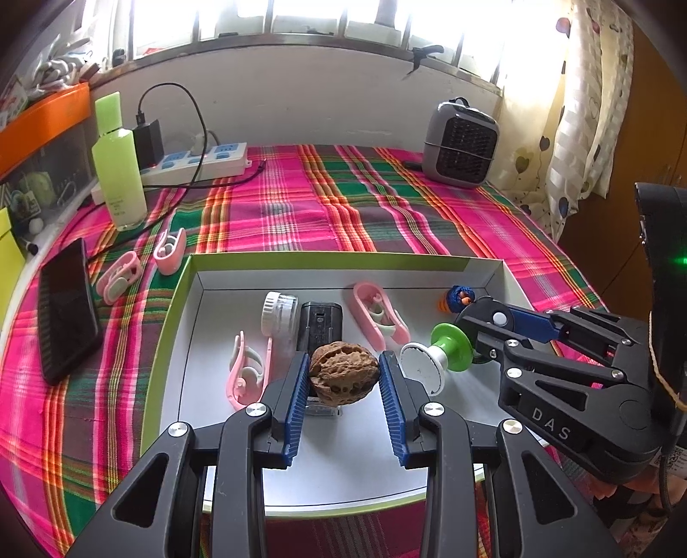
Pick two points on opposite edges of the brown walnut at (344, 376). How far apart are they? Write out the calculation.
Real size: about 2.8 cm
Opposite edges: (337, 341), (350, 404)
Apparent size = sqrt((350 - 337)^2 + (404 - 341)^2) = 64 px
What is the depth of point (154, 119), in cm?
24.2
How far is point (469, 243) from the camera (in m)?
0.267
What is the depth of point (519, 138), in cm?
47.9
